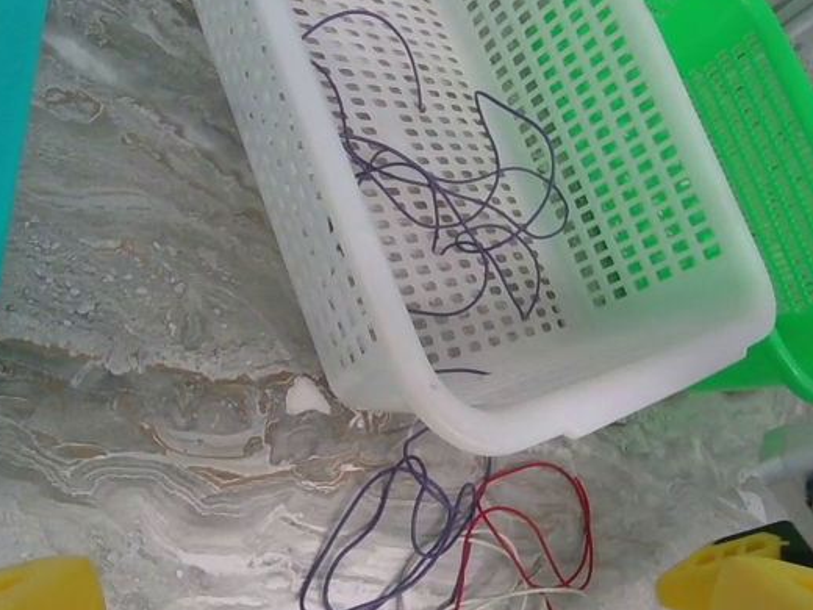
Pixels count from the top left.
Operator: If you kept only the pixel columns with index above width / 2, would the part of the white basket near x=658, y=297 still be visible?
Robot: yes
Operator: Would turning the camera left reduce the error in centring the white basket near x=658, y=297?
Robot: no
